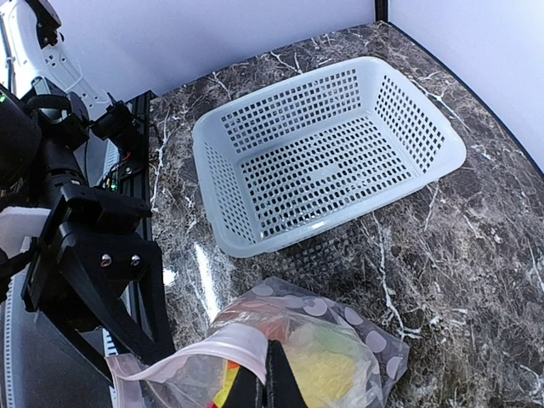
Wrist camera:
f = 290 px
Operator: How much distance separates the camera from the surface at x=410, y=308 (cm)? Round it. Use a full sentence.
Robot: The surface at x=410, y=308 sits 34 cm from the camera.
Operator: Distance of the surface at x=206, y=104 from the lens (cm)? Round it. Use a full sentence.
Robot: The photo places the surface at x=206, y=104 at a depth of 65 cm.
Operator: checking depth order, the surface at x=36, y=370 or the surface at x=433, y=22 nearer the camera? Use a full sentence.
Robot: Measured from the camera, the closer of the surface at x=36, y=370 and the surface at x=433, y=22 is the surface at x=36, y=370.
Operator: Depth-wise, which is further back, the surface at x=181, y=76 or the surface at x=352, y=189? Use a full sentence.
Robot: Of the pair the surface at x=181, y=76 and the surface at x=352, y=189, the one farther out is the surface at x=181, y=76.
